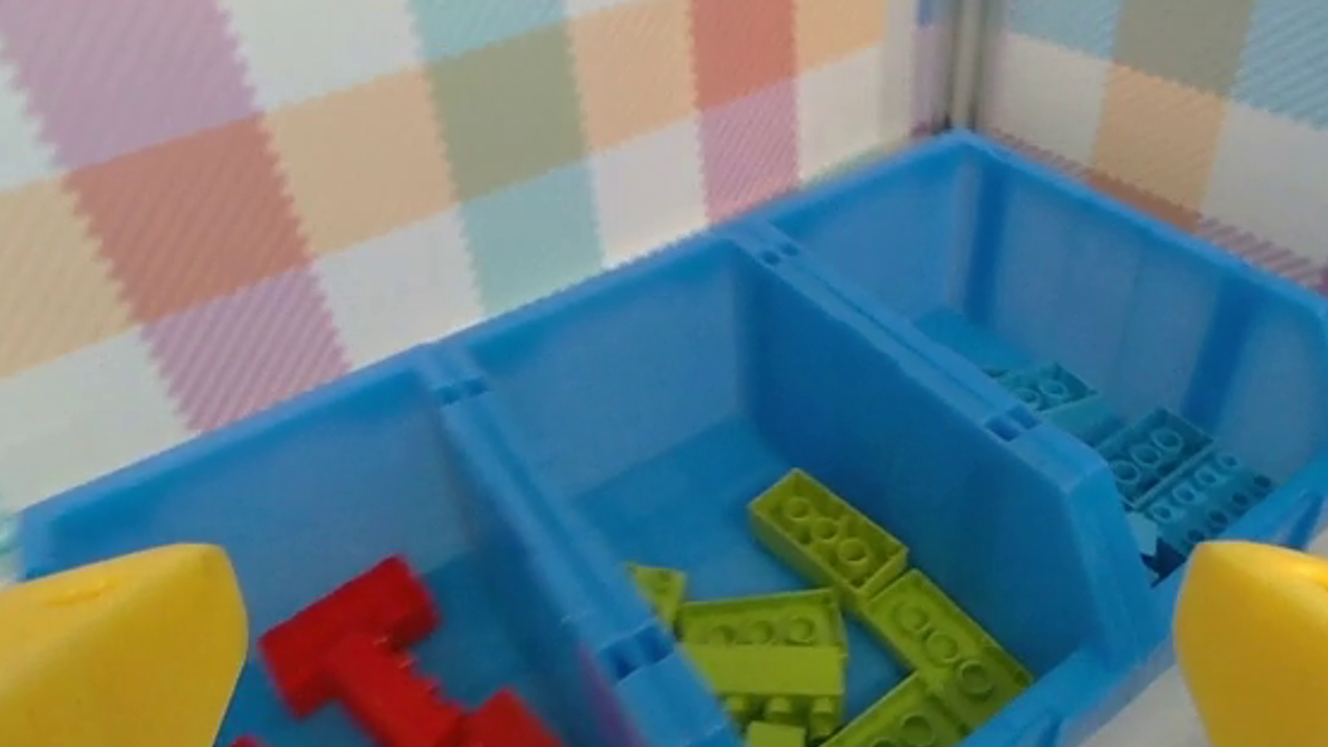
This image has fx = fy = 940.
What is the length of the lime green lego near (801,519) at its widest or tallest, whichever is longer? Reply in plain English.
Measured end to end, the lime green lego near (801,519) is approximately 6.9 cm.
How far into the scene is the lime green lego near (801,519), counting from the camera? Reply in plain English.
The image puts the lime green lego near (801,519) at a depth of 42.0 cm.
